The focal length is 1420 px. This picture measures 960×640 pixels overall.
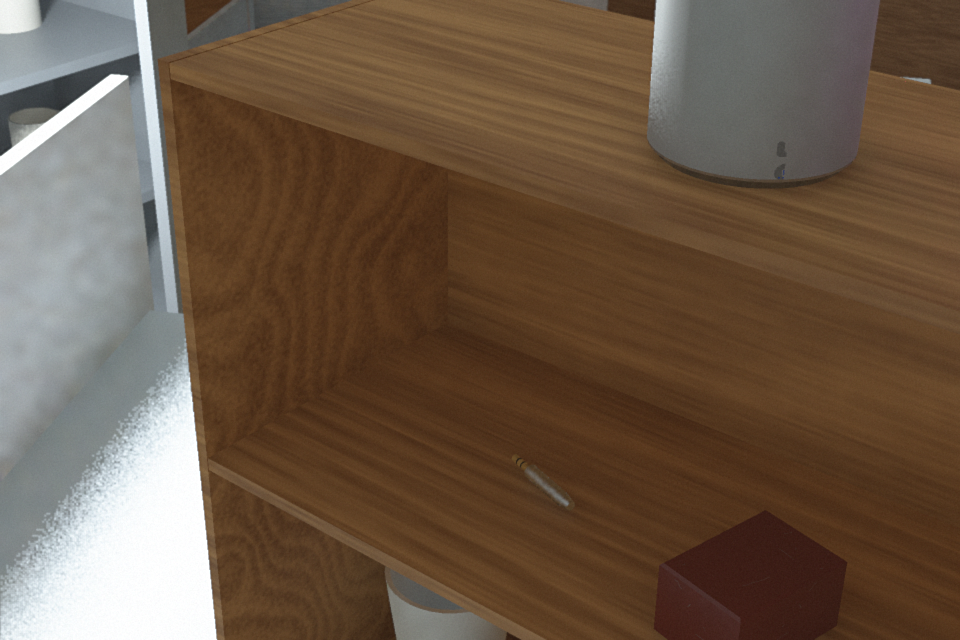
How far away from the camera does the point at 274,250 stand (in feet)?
2.212

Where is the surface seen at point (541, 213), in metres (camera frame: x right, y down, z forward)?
(0.032, -0.055, 0.730)

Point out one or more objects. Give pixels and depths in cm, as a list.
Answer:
- plug [545,484]: 65.5 cm

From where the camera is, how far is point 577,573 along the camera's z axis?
1.995 feet

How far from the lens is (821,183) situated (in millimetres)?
482

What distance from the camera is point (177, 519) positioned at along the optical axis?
4.284 feet

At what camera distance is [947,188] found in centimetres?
48.0

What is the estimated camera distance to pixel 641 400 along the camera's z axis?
73.3 centimetres

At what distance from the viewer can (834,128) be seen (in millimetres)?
470

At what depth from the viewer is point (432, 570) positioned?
0.609 meters

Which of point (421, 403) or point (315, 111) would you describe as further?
point (421, 403)

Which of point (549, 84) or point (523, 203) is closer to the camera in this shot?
point (549, 84)

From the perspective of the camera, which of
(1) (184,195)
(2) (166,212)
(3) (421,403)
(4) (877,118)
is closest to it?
(4) (877,118)

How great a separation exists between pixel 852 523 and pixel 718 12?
284mm

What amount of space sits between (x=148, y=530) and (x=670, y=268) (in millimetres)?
751

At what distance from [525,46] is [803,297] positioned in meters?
0.171

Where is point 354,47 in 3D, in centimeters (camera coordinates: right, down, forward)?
(-5.4, -11.7, 61.0)

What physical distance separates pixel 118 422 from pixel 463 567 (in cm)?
91.5
